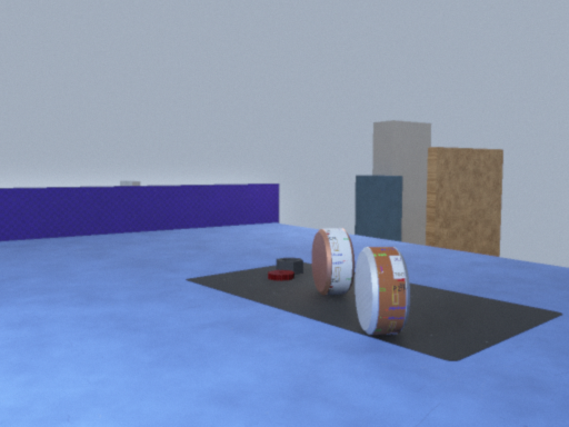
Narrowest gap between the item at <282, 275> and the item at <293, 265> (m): 0.008
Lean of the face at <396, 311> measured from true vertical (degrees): 15
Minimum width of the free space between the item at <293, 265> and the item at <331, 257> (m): 0.088
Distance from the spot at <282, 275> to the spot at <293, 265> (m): 0.046
